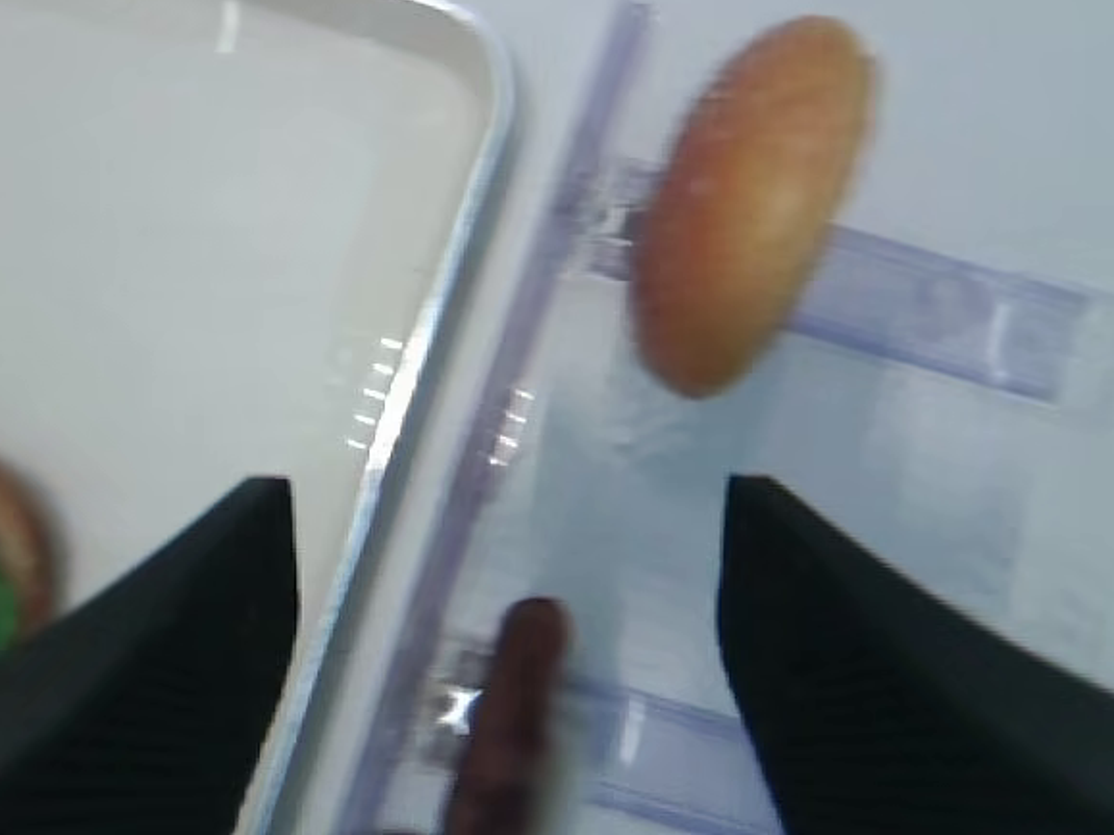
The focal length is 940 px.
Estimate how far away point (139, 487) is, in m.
0.269
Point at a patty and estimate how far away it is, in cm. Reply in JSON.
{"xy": [506, 712], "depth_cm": 24.9}
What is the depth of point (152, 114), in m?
0.267
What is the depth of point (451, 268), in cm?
26.2
